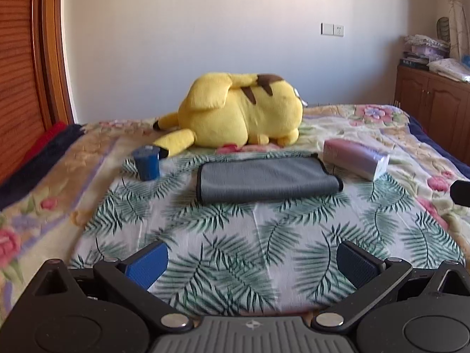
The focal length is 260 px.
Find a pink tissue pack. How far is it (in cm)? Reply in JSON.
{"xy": [356, 158], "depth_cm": 60.0}
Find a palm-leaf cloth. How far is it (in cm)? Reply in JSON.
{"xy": [251, 248], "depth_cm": 40.1}
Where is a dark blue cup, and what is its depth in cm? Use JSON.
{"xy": [146, 163], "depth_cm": 56.0}
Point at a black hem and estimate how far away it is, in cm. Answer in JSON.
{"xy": [199, 183], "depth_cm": 52.3}
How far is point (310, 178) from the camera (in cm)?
56.9
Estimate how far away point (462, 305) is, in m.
0.05
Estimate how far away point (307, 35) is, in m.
1.59
